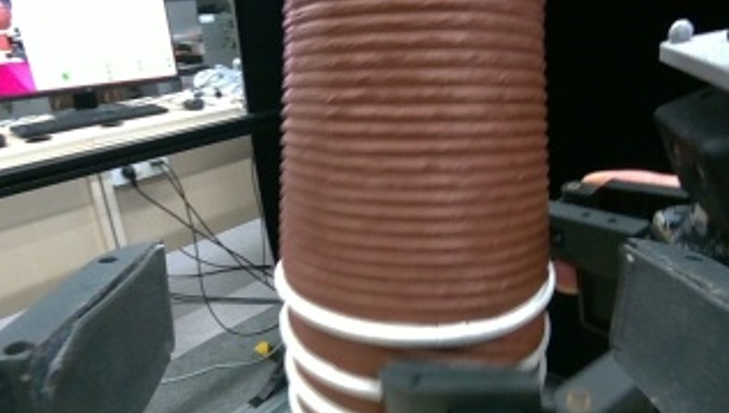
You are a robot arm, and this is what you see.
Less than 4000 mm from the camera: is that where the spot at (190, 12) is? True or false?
false

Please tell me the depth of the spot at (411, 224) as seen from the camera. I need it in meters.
0.121 m

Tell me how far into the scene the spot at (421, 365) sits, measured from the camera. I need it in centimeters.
12.6 cm

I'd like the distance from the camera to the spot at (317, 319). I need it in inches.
5.3 in

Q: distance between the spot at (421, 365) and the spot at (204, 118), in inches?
54.1 in

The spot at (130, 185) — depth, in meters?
1.420 m

